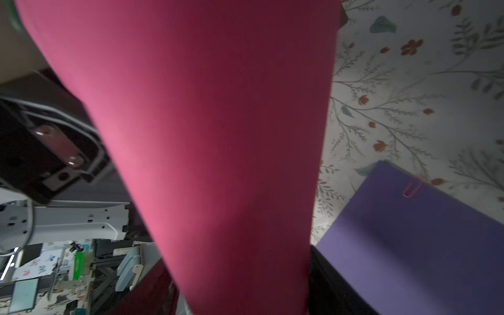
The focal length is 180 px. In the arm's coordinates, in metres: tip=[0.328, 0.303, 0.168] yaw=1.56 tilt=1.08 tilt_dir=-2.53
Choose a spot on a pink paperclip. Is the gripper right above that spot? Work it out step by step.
Pink paperclip: pixel (415, 190)
Spot straight below the gripper: (350, 238)
Gap right in the image ~ 0.064 m
Gap up in the image ~ 0.043 m
Image right, in the arm's axes = (cos(yaw), sin(yaw)) = (cos(1.56), sin(1.56)) = (0.011, 1.000)
Image up, in the arm's axes = (-sin(yaw), cos(yaw)) = (-1.000, 0.011)
Move = gap right * image right + gap up * image up = 0.064 * (0.011, 1.000) + 0.043 * (-1.000, 0.011) = (-0.042, 0.064) m
New position = tip + move = (0.328, 0.303) + (-0.042, 0.064) = (0.286, 0.367) m
Length of the move = sqrt((-0.042)**2 + 0.064**2) = 0.077 m
Lined up (within 0.02 m)? 0.077 >= 0.02, so no
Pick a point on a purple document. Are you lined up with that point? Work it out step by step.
Purple document: pixel (415, 251)
Spot straight below the gripper: (350, 238)
Gap right in the image ~ 0.052 m
Gap up in the image ~ -0.005 m
Image right, in the arm's axes = (cos(yaw), sin(yaw)) = (cos(1.56), sin(1.56)) = (0.011, 1.000)
Image up, in the arm's axes = (-sin(yaw), cos(yaw)) = (-1.000, 0.011)
Move = gap right * image right + gap up * image up = 0.052 * (0.011, 1.000) + (-0.005) * (-1.000, 0.011) = (0.006, 0.052) m
New position = tip + move = (0.328, 0.303) + (0.006, 0.052) = (0.334, 0.355) m
Length of the move = sqrt(0.006**2 + 0.052**2) = 0.052 m
Lined up (within 0.02 m)? 0.052 >= 0.02, so no
